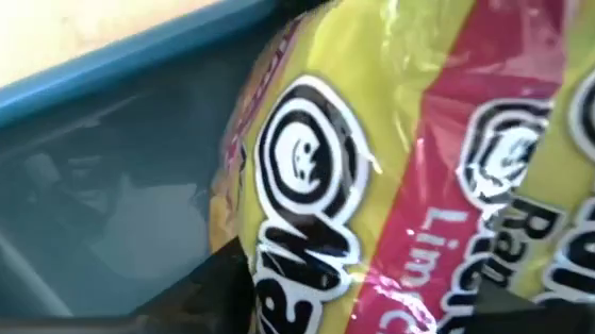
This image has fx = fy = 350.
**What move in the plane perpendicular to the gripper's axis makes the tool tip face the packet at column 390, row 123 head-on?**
Jog 0 inches right and 2 inches up.

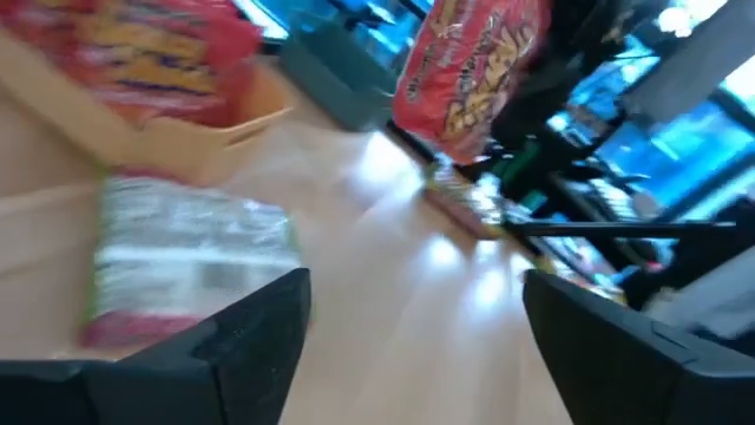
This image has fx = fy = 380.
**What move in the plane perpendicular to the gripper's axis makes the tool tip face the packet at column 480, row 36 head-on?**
Jog 2 inches right and 3 inches up.

